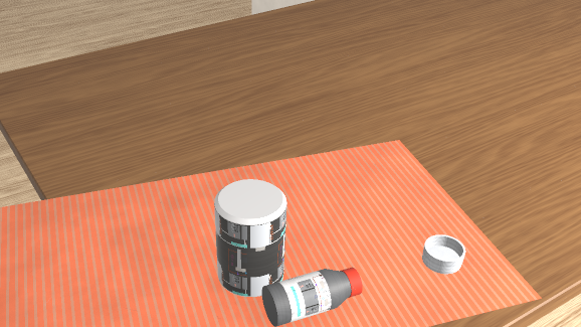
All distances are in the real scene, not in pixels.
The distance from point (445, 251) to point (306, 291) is 20 centimeters.
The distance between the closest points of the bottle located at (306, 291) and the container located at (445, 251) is 10 centimeters.
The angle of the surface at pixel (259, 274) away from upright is 0 degrees.
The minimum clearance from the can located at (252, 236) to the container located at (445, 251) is 16 centimeters.
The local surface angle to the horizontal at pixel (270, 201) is 0 degrees.
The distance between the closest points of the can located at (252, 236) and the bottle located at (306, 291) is 1 centimeter.
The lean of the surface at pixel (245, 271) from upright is 0 degrees.
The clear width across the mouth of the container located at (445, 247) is 4 centimeters.
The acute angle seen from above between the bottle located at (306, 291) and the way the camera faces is 64 degrees.
